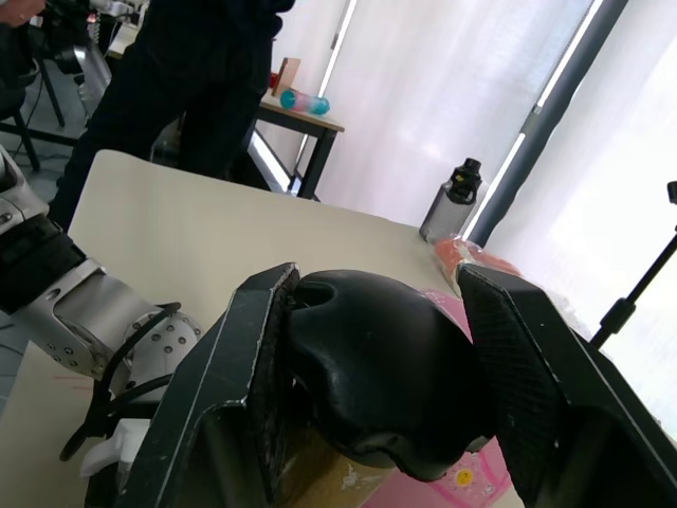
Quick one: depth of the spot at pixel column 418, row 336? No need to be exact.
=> 8 centimeters
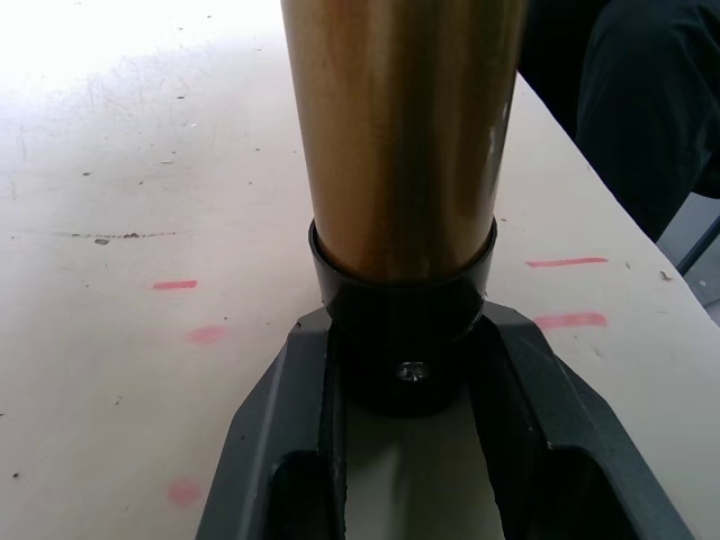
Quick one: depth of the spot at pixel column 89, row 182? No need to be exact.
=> 16 centimeters
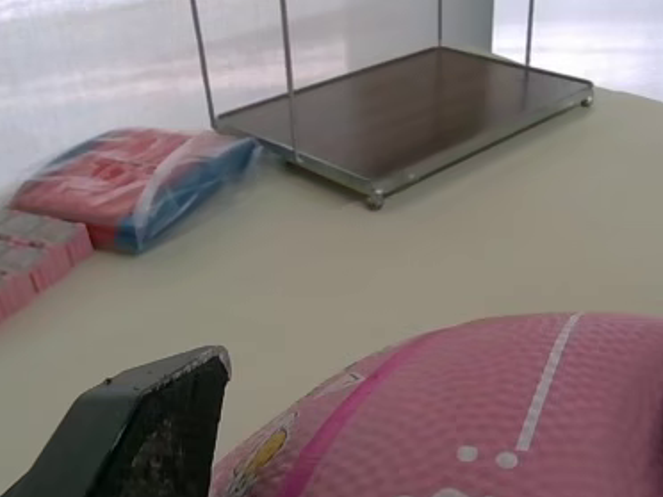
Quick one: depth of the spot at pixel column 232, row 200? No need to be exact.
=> 56 centimeters
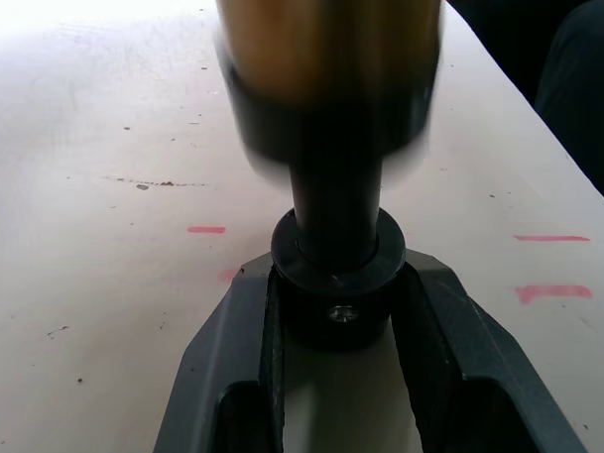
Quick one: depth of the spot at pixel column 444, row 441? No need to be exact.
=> 6 centimeters
